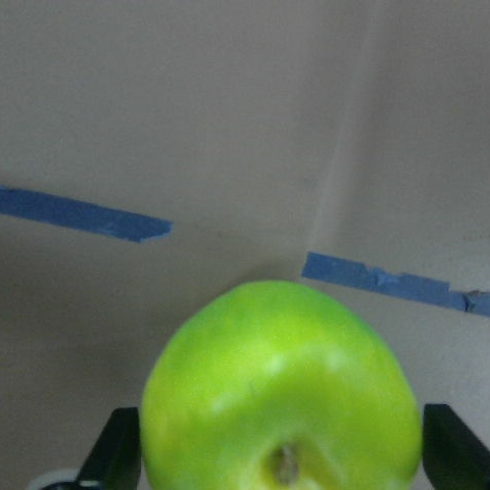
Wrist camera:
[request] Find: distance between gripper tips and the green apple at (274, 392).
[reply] About 1.4 in
